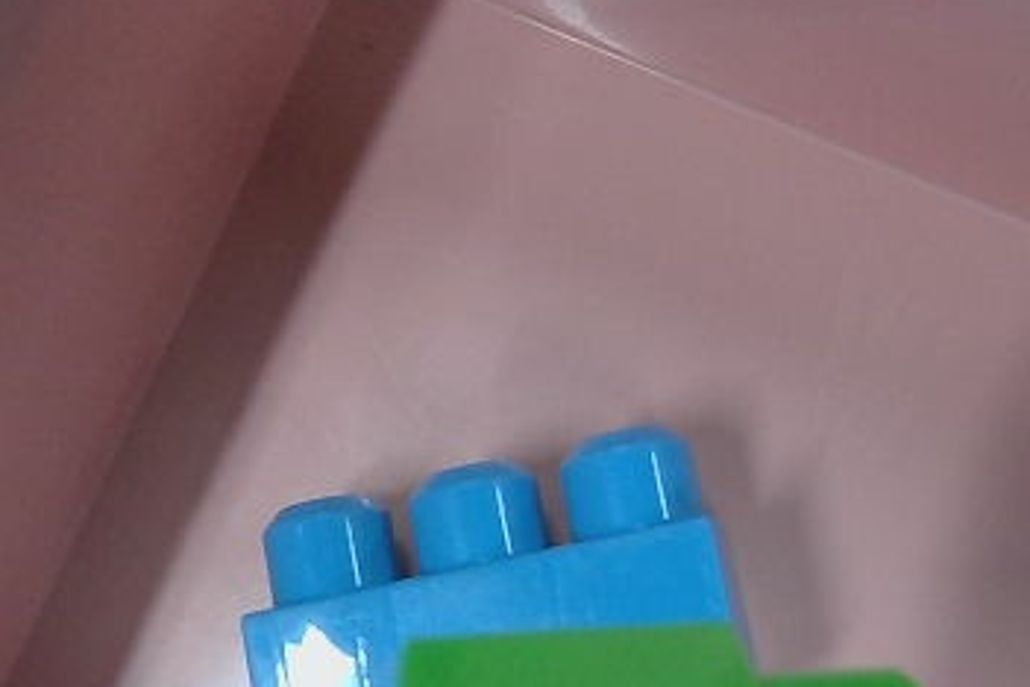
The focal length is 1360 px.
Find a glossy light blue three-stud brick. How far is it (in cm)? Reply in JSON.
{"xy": [641, 562], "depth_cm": 25.2}
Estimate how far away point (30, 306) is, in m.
0.26
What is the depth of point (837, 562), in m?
0.28
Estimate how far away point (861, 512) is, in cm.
28.3
